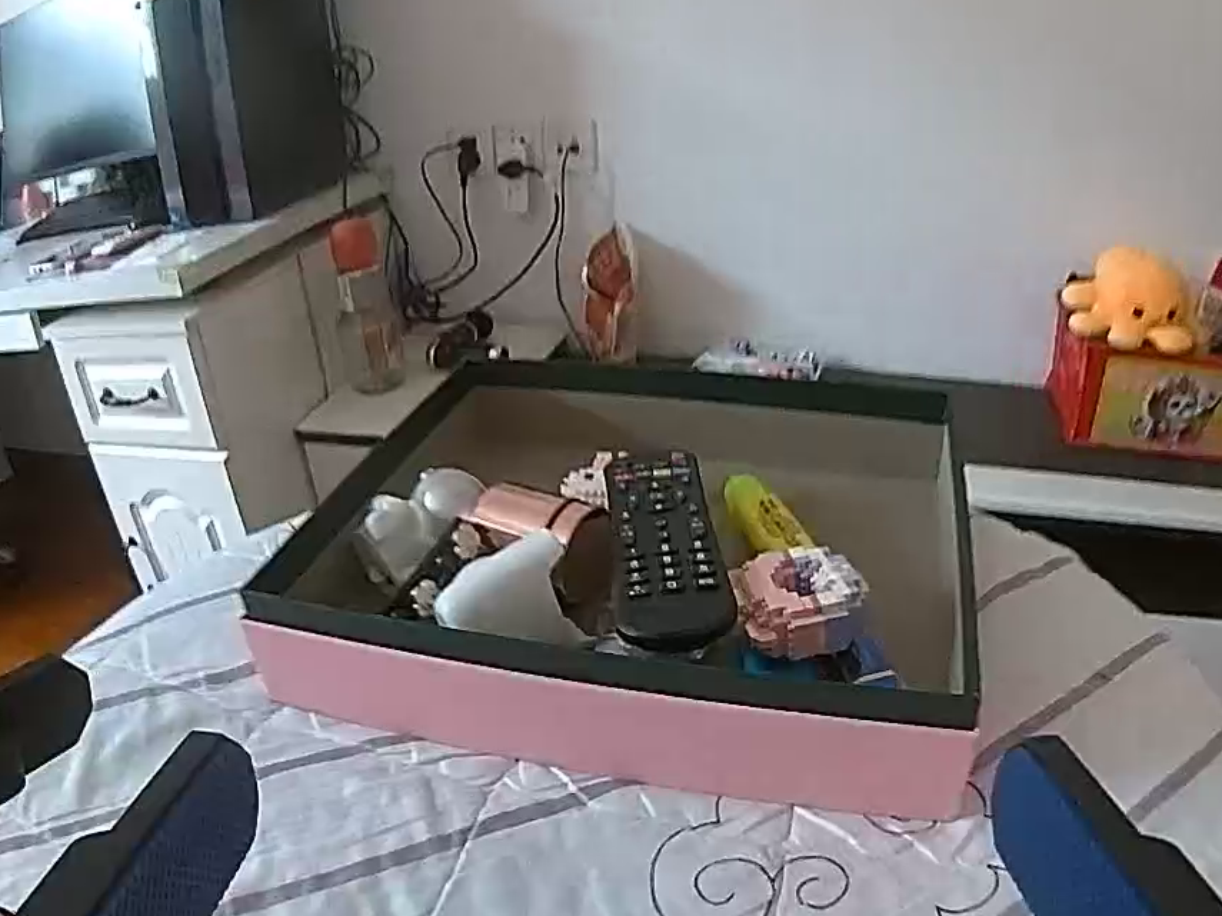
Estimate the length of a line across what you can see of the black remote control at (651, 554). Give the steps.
Physical size ≈ 4.1 cm
Edges: (615, 558), (717, 547)
Size in pixels = √((717 − 615)² + (558 − 547)²) = 103 px
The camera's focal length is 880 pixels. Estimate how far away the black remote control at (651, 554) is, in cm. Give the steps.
Depth = focal length × physical size / size in pixels = 880 × 4.1 / 103 = 35.0 cm
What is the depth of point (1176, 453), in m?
1.082
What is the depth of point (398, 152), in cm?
138.6
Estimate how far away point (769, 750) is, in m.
0.286
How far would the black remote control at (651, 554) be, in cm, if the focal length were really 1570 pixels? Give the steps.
Depth = focal length × physical size / size in pixels = 1570 × 4.1 / 103 = 62.5 cm
